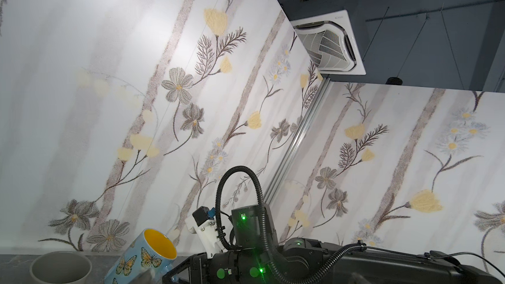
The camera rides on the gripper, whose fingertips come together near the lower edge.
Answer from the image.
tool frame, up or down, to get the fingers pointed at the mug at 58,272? down
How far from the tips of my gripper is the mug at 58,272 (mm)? 441mm
